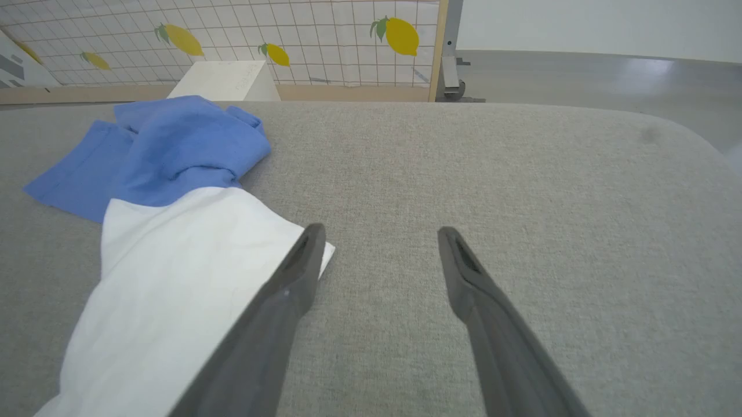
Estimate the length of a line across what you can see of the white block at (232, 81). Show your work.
Real span ~ 24.7 cm
Endpoints: (179, 81), (273, 81)
Span in pixels = 273 - 179 = 94 px
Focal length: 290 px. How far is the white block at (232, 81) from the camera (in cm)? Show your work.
Depth = focal length * real span / span in pixels = 290 * 24.7 / 94 = 76.2 cm
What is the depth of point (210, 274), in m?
0.16
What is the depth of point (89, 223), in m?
0.24
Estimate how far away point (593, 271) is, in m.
0.20
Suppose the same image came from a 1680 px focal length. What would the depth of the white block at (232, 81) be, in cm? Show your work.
Depth = focal length * real span / span in pixels = 1680 * 24.7 / 94 = 441.4 cm
